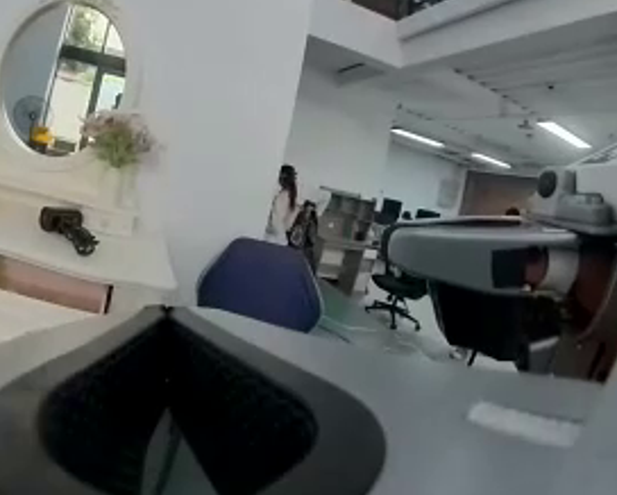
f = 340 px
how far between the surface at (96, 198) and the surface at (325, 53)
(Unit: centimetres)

Roughly 308 centimetres

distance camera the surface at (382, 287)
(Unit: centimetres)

Roughly 462 centimetres

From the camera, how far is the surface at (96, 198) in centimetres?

Roughly 94 centimetres

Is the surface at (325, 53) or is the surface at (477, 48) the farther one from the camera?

The surface at (325, 53)

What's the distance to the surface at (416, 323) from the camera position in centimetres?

Roughly 446 centimetres

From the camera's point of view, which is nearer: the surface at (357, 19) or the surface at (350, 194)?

The surface at (357, 19)

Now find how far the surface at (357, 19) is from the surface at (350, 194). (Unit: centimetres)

Roughly 230 centimetres

